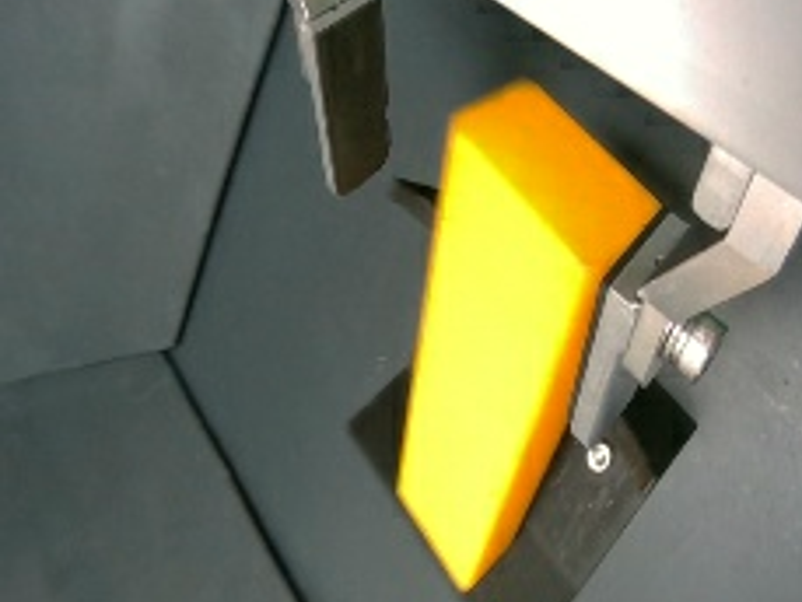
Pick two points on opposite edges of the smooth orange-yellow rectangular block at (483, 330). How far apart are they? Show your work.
Actual span ≈ 14.8 cm
Edge pixels: (408, 509), (573, 122)
Span in the image = √((573 - 408)² + (509 - 122)²) = 421 px
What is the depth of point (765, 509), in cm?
20.9
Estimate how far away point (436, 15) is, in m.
0.272
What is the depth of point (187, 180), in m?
0.360
